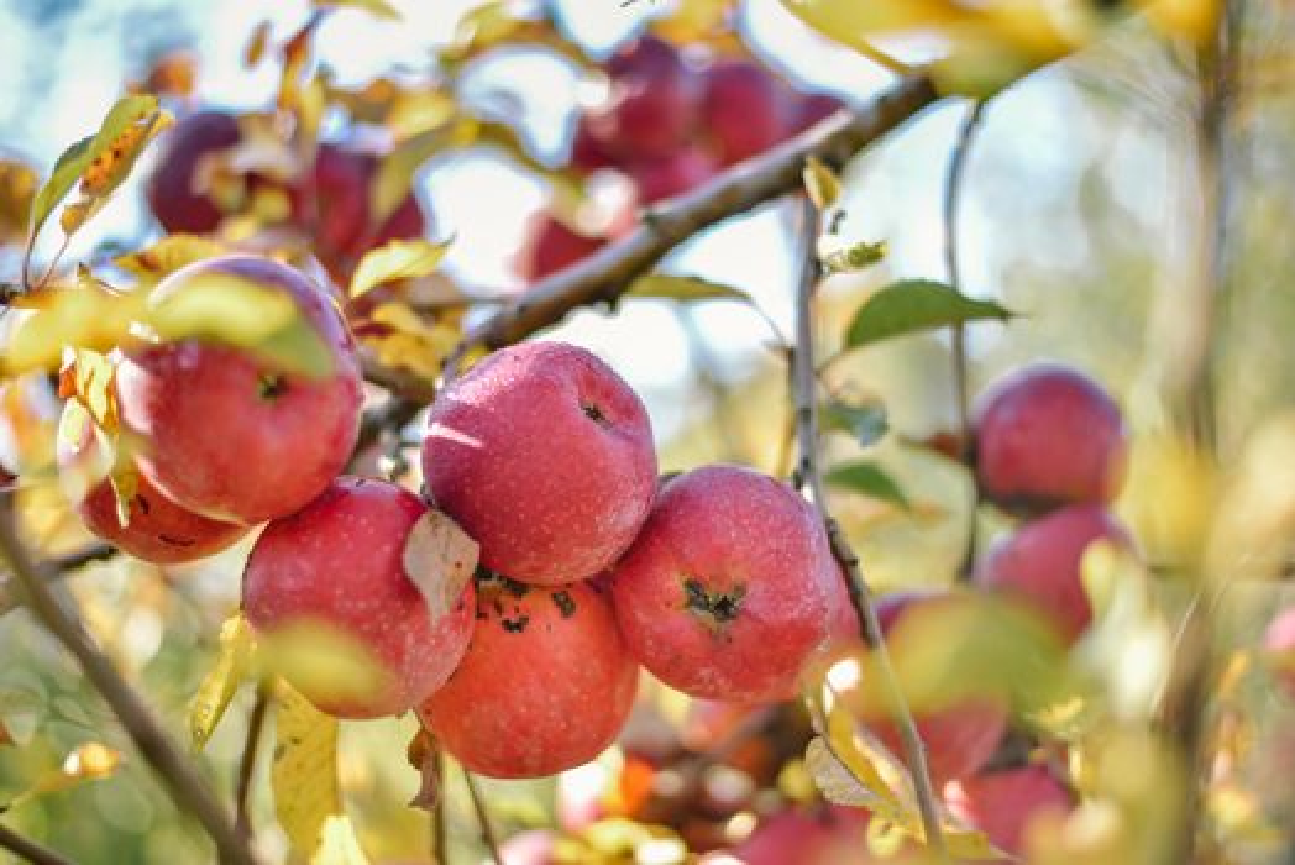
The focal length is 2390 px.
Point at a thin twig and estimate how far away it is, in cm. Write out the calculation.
Position in the image: (836, 535)
Endpoints: (806, 198), (940, 856)
Size in the image = √((940 - 806)² + (856 - 198)²) = 672 px
Real size ≈ 21.8 cm
Distance from the camera = focal length · real size / size in the image = 2390 · 21.8 / 672 = 77.5 cm
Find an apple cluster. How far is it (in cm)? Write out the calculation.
Position in the image: (500, 493)
Endpoints: (77, 441), (819, 648)
Size in the image = √((819 - 77)² + (648 - 441)²) = 770 px
Real size ≈ 22.2 cm
Distance from the camera = focal length · real size / size in the image = 2390 · 22.2 / 770 = 68.9 cm
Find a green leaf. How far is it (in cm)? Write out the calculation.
Position in the image: (915, 312)
Endpoints: (851, 322), (1007, 310)
Size in the image = √((1007 - 851)² + (322 - 310)²) = 156 px
Real size ≈ 5.5 cm
Distance from the camera = focal length · real size / size in the image = 2390 · 5.5 / 156 = 84.3 cm
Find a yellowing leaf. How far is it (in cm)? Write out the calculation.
Position in the image: (221, 680)
Endpoints: (194, 745), (245, 621)
Size in the image = √((245 - 194)² + (745 - 621)²) = 134 px
Real size ≈ 3.9 cm
Distance from the camera = focal length · real size / size in the image = 2390 · 3.9 / 134 = 69.6 cm
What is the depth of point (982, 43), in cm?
54.0
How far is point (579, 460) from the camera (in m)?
0.685
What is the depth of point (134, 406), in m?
0.650
